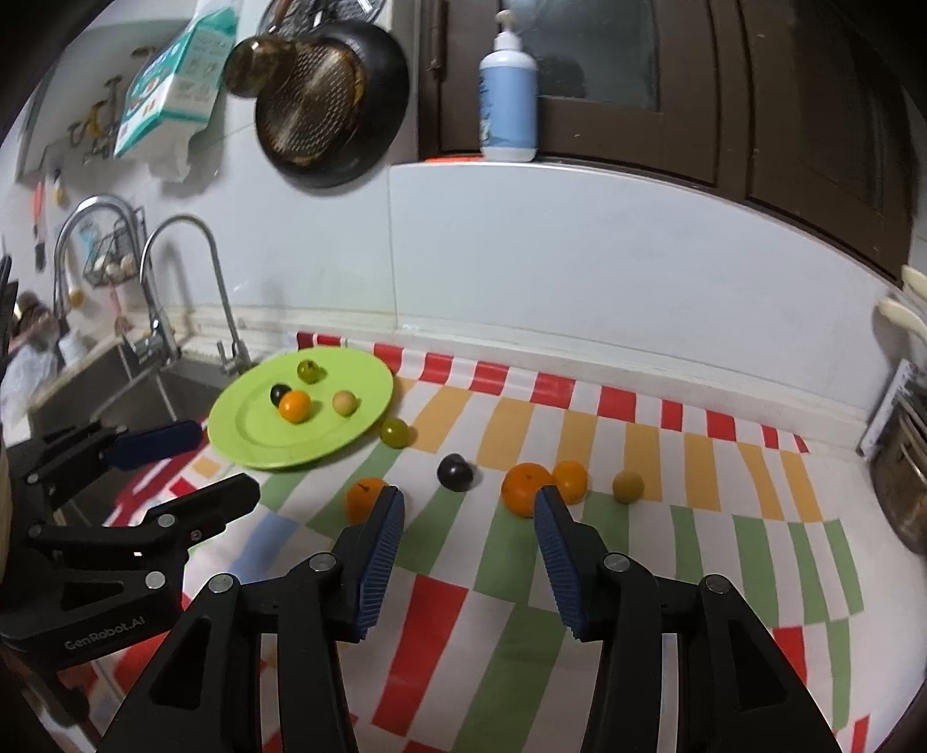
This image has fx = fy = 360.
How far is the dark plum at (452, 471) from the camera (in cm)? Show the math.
Real size ≈ 3.1 cm
Edge pixels: (442, 461), (469, 488)
Size in pixels = √((469 - 442)² + (488 - 461)²) = 38 px
Depth = focal length × real size / size in pixels = 360 × 3.1 / 38 = 29.4 cm
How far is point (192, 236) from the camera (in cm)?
46.1
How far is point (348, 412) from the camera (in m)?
0.35
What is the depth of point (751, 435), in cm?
32.6
